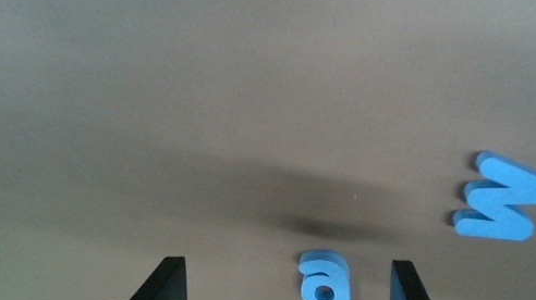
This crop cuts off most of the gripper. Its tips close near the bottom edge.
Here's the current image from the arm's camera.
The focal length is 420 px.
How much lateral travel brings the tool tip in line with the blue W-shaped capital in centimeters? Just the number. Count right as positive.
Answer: +9
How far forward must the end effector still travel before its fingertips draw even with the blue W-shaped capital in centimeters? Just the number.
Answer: 1
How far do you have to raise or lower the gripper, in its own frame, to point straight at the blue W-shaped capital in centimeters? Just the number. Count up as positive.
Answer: +4
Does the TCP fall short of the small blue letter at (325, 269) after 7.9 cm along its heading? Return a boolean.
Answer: false
